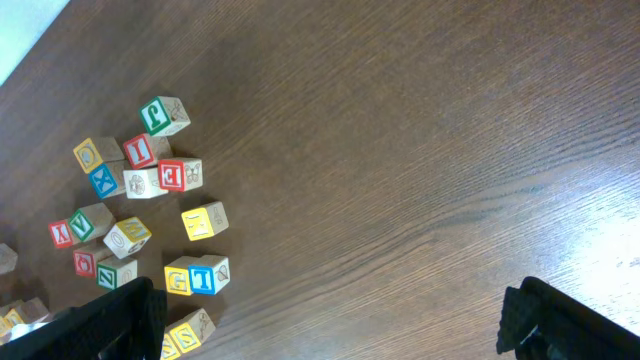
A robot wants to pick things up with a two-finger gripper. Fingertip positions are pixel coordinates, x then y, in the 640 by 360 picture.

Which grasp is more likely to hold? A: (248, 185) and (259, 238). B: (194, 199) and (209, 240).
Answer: B

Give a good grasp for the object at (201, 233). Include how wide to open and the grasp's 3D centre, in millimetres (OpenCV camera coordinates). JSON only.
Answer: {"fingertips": [[212, 190], [221, 241]], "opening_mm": 56, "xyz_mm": [-107, 39, 346]}

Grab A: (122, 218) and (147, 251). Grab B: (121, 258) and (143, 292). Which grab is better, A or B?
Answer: A

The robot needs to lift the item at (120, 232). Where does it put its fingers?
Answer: [[120, 219], [149, 251]]

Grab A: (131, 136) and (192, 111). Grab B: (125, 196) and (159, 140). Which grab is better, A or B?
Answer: A

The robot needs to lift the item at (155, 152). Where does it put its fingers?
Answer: [[133, 135], [192, 116]]

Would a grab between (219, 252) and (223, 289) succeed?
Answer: Yes

